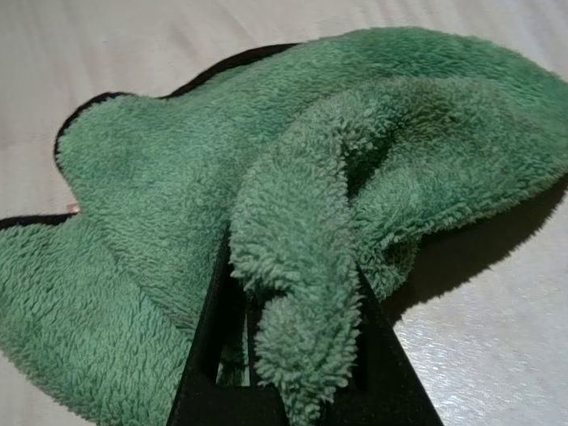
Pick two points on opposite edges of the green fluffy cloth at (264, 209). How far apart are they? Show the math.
Real span ≈ 13.7 cm
Opposite edges: (81, 414), (425, 30)
Span in the image = √((425 − 81)² + (414 − 30)²) = 516 px
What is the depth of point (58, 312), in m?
0.143
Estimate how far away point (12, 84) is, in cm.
24.2
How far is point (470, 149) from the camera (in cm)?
12.7
